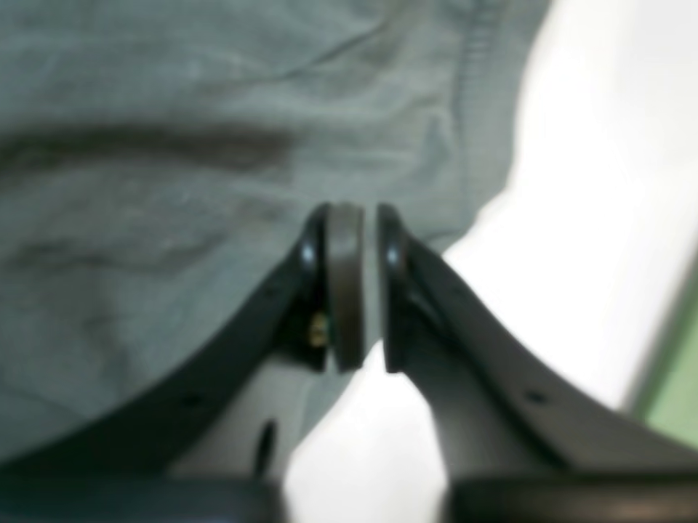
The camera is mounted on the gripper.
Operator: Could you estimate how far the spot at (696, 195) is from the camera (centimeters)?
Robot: About 19 centimeters.
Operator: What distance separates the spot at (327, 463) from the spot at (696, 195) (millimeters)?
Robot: It comes to 223 millimeters.
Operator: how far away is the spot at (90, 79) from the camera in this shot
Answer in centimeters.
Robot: Roughly 14 centimeters.
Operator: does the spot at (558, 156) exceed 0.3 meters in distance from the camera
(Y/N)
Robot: N.
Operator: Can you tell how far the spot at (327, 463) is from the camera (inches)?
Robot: Depth: 7 inches.
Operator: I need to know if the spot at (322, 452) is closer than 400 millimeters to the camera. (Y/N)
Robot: Y.
